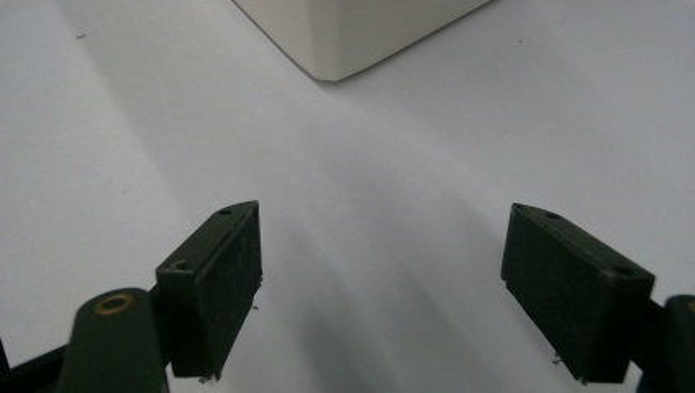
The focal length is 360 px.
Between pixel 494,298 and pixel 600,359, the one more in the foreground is pixel 600,359.
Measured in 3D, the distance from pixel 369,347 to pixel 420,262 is 36 millimetres.
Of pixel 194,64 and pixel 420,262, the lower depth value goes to pixel 420,262.
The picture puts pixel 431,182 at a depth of 152 millimetres.
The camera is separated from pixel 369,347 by 122 millimetres.
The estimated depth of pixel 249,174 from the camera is 151 millimetres.
